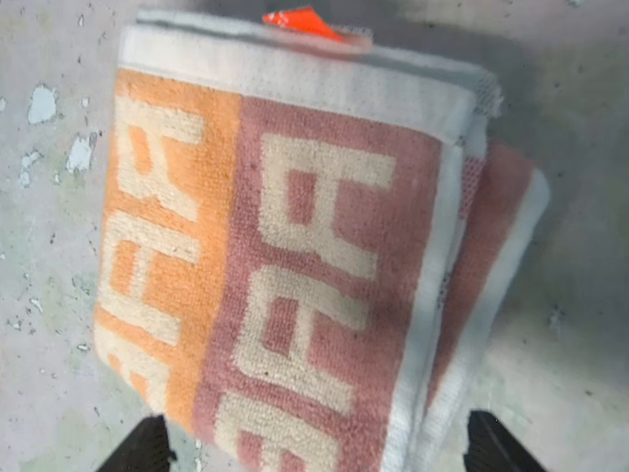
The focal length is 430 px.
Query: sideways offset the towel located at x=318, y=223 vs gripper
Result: right: 0.3 cm
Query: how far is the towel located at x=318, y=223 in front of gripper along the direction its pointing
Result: 4.7 cm
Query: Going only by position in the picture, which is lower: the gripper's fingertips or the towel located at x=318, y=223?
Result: the gripper's fingertips
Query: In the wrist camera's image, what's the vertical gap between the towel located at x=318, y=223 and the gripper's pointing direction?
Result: up: 2.2 cm
